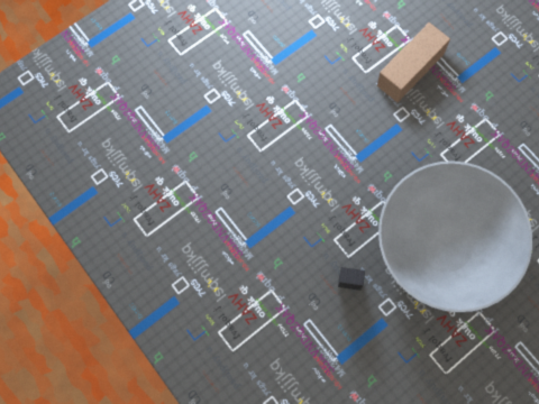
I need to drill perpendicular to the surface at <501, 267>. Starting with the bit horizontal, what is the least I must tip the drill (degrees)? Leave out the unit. 38
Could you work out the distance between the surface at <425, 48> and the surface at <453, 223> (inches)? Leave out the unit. 9.8
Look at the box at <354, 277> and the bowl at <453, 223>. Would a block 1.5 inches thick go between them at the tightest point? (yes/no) no
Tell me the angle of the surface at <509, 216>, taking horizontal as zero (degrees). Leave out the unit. 63
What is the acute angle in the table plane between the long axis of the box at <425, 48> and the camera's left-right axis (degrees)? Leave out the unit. 46
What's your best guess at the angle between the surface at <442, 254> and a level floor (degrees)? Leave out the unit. 0
